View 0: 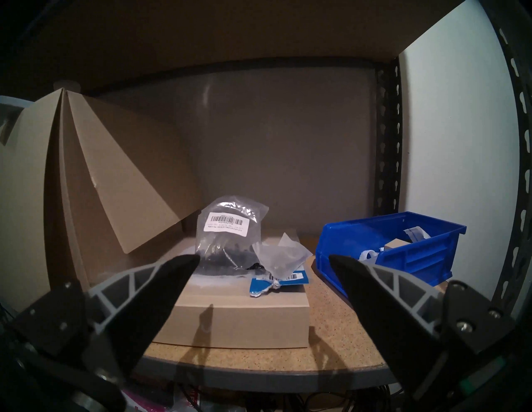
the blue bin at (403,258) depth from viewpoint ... 201 mm
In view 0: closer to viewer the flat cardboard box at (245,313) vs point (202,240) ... the flat cardboard box at (245,313)
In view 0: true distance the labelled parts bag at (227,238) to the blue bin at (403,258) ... 191 mm
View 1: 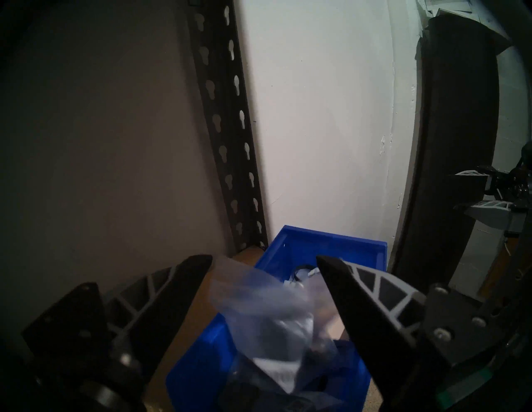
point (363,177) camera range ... 601 mm
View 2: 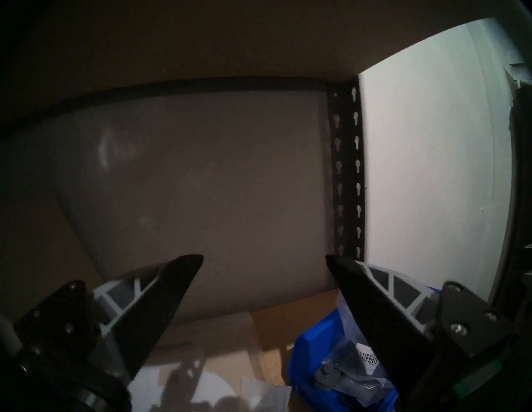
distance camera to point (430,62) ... 373 mm
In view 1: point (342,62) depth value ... 391 mm
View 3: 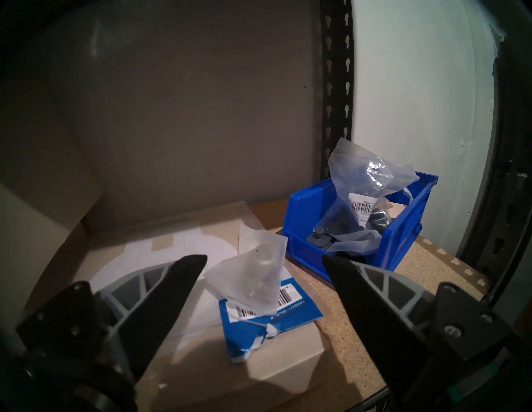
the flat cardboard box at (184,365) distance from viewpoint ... 91 mm
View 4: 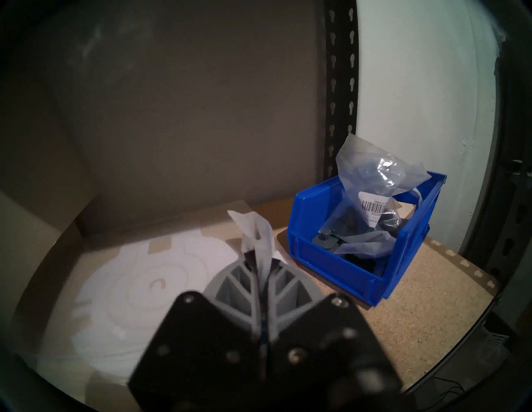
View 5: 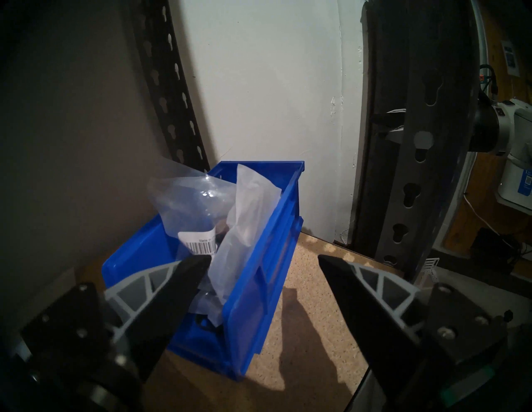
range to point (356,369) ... 115 mm
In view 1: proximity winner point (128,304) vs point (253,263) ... point (128,304)
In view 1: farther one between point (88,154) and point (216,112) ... point (216,112)
